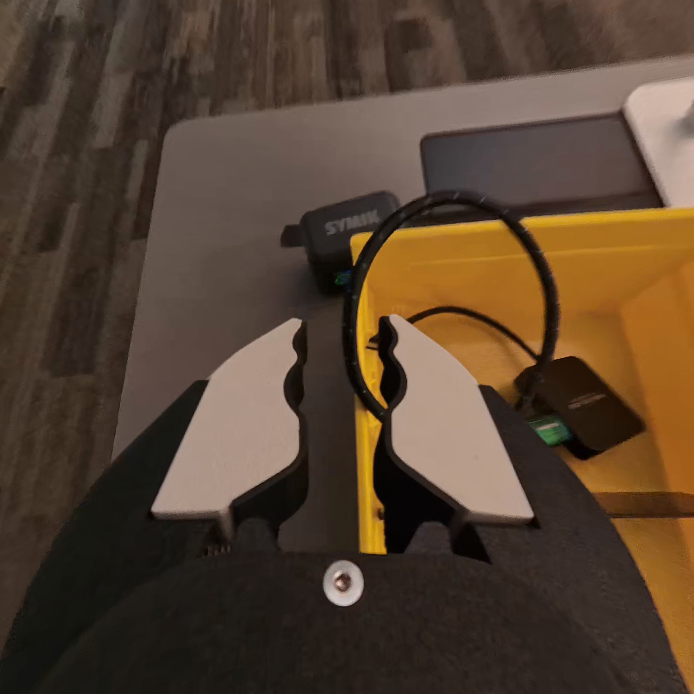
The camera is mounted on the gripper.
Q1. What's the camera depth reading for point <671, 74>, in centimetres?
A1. Depth: 32.6 cm.

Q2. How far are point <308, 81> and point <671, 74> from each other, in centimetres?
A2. It comes to 145.8 cm.

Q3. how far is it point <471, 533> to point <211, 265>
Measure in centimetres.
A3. 31.1 cm or so.

